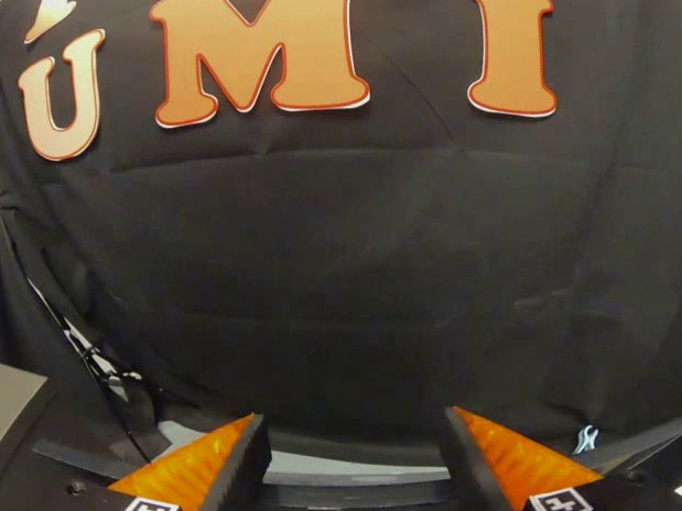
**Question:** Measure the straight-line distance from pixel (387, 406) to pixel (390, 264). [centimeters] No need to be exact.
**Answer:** About 48cm.

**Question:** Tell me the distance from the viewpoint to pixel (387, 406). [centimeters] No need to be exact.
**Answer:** About 87cm.

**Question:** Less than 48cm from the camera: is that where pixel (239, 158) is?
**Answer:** No.

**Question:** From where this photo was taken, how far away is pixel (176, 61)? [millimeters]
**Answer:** About 509mm.

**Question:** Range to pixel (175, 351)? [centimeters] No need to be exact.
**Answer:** About 90cm.

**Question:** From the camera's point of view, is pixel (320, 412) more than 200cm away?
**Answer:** No.

